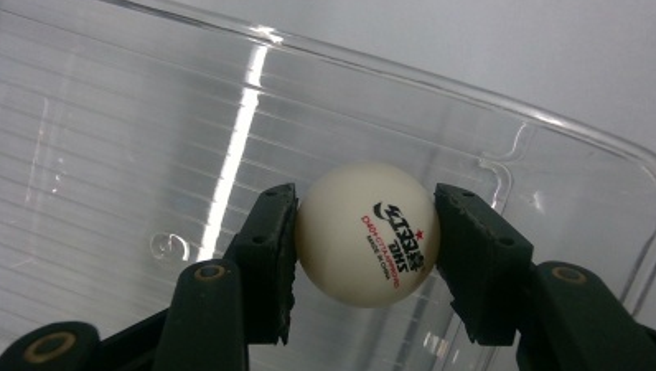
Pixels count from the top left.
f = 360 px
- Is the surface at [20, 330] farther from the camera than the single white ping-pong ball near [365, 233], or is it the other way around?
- The surface at [20, 330].
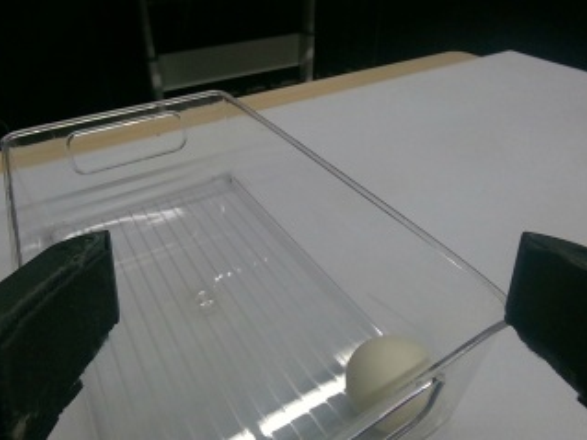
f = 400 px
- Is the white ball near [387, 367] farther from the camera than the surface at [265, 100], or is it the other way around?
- The surface at [265, 100].
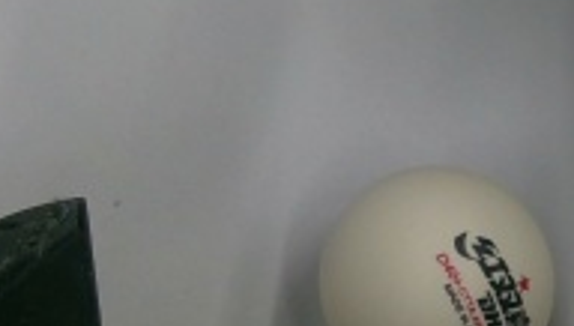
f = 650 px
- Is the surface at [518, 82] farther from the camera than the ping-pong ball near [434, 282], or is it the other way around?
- The surface at [518, 82].
